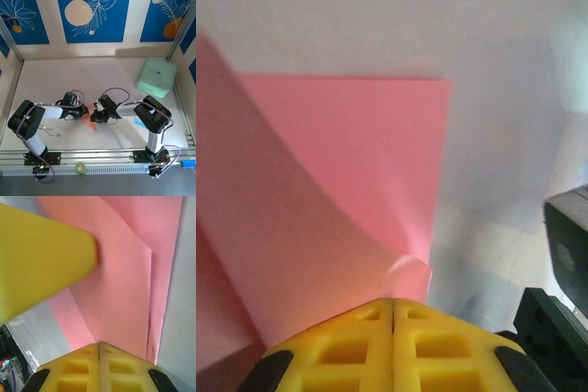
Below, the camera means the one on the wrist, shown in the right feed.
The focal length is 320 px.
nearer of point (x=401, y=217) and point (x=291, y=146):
point (x=291, y=146)
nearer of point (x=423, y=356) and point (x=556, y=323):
point (x=423, y=356)
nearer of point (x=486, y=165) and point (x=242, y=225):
point (x=242, y=225)
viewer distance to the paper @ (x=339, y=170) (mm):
73
